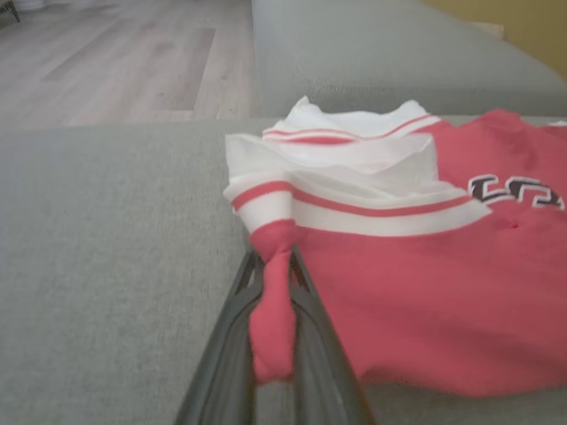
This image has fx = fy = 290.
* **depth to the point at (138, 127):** 27.6cm
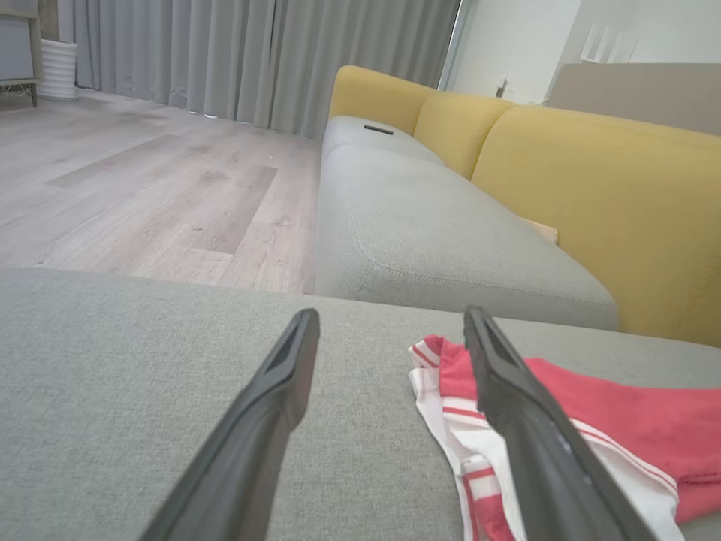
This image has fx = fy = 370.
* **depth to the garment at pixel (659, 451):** 23.4cm
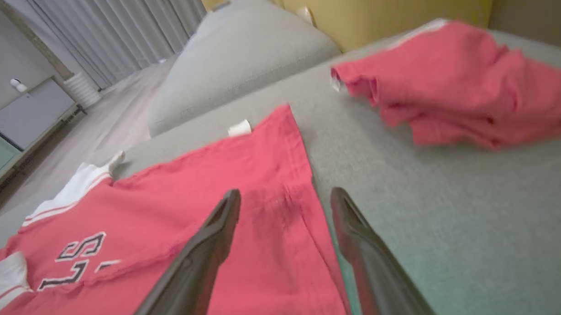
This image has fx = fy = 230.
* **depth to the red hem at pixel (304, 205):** 16.7cm
